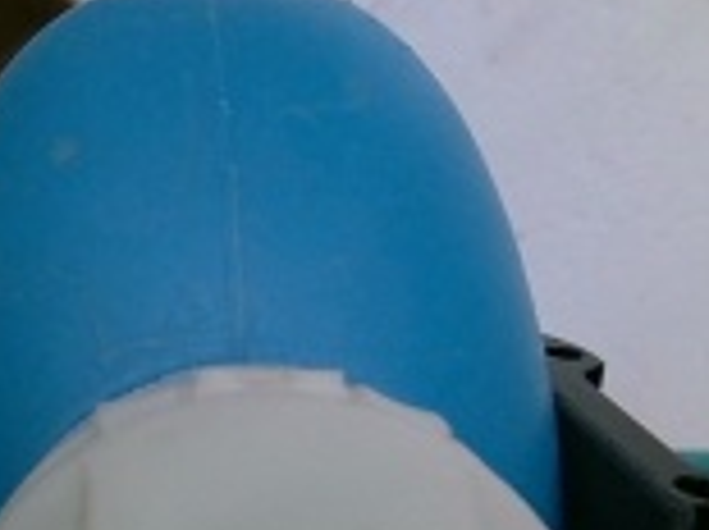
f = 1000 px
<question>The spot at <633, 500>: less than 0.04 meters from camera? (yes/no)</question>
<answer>no</answer>
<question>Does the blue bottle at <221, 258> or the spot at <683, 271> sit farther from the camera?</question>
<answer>the spot at <683, 271></answer>
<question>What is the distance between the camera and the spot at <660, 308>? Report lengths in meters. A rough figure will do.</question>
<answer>0.42 meters</answer>
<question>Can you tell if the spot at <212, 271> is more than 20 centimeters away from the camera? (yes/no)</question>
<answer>no</answer>
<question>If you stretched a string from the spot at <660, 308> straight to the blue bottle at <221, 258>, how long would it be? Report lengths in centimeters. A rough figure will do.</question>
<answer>36 centimeters</answer>
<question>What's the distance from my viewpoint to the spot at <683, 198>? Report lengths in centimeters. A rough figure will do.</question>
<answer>42 centimeters</answer>
